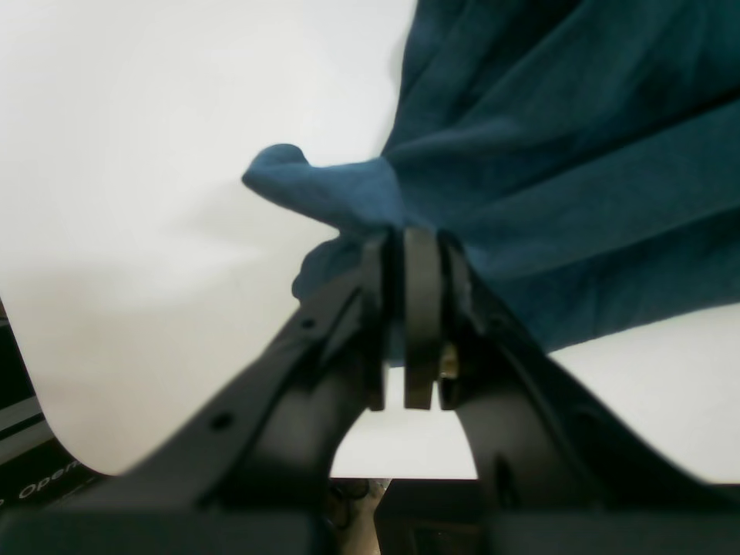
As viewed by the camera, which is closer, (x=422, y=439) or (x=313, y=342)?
(x=313, y=342)

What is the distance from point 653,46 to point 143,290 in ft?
0.880

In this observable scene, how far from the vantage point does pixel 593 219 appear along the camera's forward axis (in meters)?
0.131

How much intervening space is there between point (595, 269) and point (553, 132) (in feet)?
0.159

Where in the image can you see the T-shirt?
(602, 155)

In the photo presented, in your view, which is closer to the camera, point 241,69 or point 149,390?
point 241,69

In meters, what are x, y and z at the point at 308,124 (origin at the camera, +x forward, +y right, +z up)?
(0.185, -0.026, 0.066)

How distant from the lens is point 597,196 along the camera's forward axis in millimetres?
129

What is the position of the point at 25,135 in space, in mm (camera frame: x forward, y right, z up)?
(265, -202, 84)

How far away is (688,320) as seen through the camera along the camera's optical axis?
13.2 centimetres

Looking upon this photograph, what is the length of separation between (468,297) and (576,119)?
8.2 cm

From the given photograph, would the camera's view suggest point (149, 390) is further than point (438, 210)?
Yes

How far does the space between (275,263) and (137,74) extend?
0.122 meters

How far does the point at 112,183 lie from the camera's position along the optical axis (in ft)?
0.817

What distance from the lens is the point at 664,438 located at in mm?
144

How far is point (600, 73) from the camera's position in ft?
0.403

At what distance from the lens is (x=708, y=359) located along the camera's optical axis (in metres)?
0.132

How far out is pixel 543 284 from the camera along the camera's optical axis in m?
0.146
